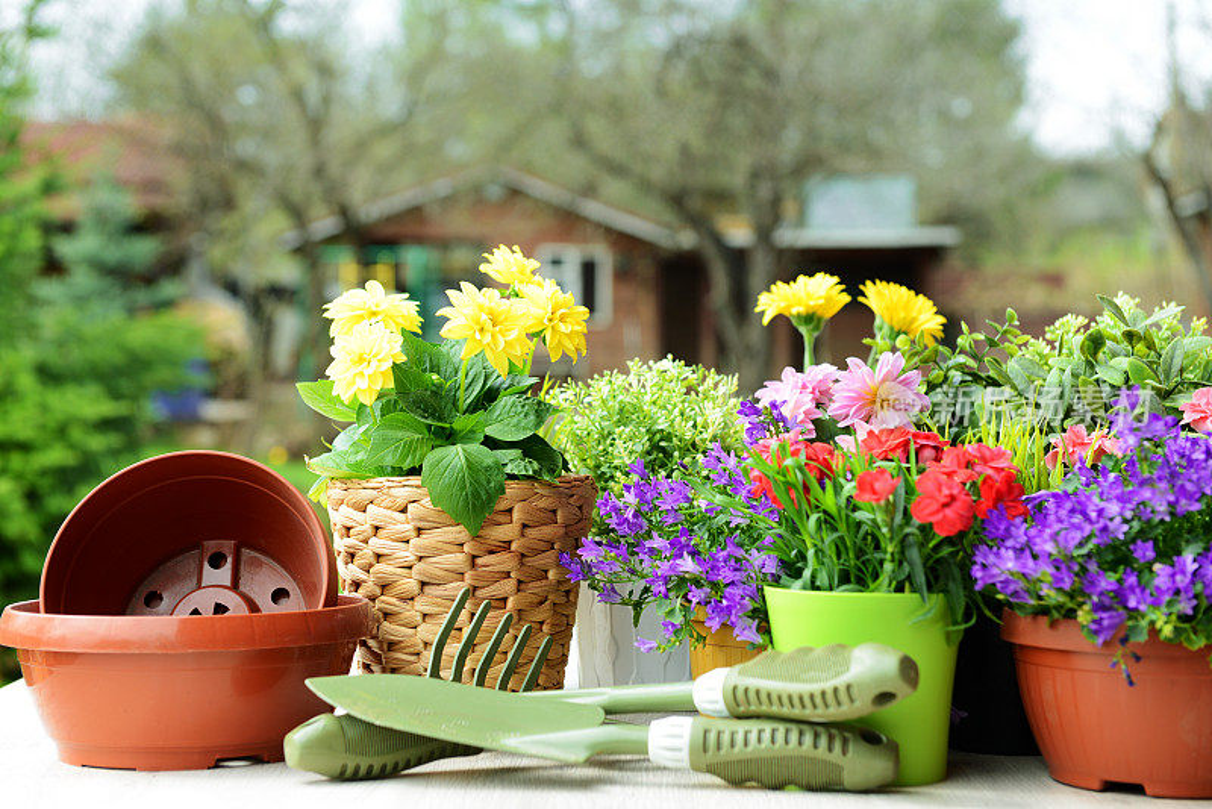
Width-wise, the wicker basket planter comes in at 14 cm.
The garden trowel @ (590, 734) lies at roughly 90 cm from the camera.
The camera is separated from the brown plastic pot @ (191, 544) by 102 cm.
